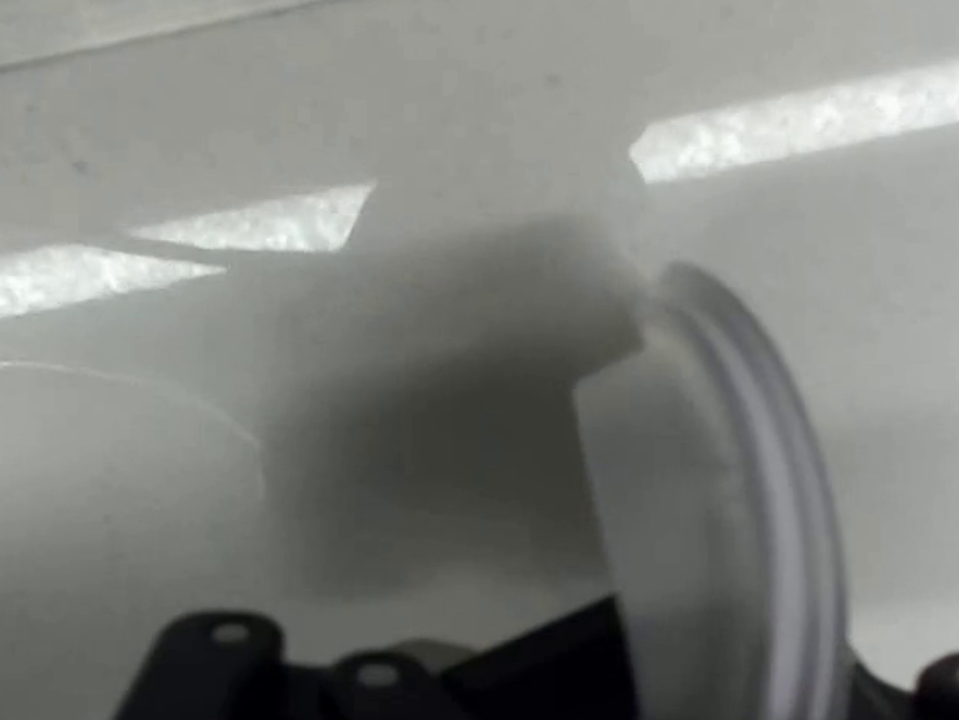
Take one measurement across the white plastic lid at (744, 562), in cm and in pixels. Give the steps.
Physical size ≈ 2.7 cm
Edges: (614, 582), (840, 548)
Apparent size = √((840 - 614)² + (582 - 548)²) = 229 px
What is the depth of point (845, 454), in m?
0.171
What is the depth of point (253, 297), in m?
0.159
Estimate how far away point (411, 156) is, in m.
0.153
